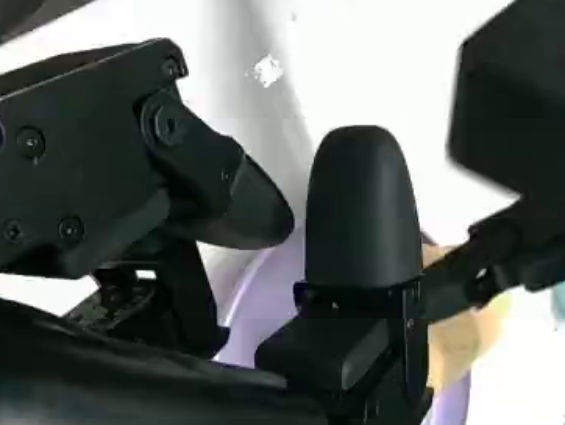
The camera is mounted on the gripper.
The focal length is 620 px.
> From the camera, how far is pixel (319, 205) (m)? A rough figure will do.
Approximately 0.14 m.
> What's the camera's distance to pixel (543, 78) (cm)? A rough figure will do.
Approximately 13 cm.
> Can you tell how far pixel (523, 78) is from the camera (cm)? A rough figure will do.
Approximately 13 cm.
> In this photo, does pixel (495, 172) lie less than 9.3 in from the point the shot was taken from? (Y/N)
Y.
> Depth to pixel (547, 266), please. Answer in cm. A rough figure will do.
Approximately 19 cm.
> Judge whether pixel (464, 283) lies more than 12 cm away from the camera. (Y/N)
Y.
